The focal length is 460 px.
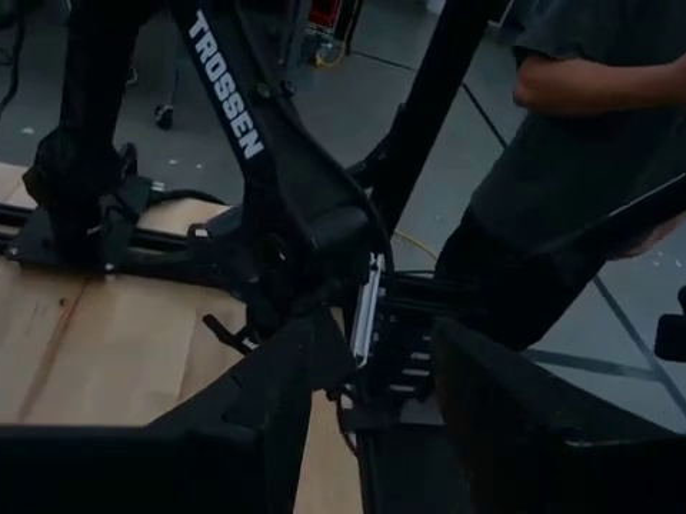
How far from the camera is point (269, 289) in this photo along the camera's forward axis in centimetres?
31.2

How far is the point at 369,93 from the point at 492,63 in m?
2.220

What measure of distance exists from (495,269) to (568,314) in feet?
6.342

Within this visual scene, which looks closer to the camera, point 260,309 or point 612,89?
point 260,309

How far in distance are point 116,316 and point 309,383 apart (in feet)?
1.701

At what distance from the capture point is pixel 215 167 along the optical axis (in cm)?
235.7

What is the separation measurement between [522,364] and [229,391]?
0.163 feet

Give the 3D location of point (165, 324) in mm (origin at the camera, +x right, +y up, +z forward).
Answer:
(-215, -82, 554)

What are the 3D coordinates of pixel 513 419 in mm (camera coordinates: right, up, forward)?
(25, -24, 68)

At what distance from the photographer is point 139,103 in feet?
8.549

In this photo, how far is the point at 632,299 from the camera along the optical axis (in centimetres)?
267.9

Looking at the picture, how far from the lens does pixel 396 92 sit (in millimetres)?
3973

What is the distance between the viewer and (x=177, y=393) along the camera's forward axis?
0.492 metres

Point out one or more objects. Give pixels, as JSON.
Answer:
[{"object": "person", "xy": [590, 129]}]

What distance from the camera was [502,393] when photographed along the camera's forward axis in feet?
0.234

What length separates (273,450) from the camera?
0.067 meters

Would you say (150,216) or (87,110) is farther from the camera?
(150,216)

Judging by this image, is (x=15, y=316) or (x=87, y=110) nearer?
(x=87, y=110)
